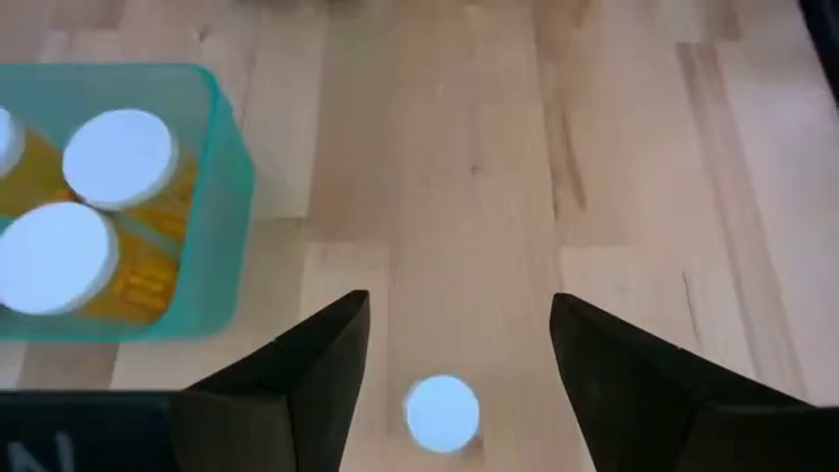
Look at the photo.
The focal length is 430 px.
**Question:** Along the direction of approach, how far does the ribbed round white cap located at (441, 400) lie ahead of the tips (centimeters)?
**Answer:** Still 2.8 cm.

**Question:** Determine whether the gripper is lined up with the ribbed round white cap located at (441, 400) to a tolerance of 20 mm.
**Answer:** No.

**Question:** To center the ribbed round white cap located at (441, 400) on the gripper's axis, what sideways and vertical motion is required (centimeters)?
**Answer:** It's 0.4 cm to the left and 5.2 cm down.

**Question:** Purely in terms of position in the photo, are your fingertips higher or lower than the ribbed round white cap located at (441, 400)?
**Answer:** The fingertips are higher in the photo.

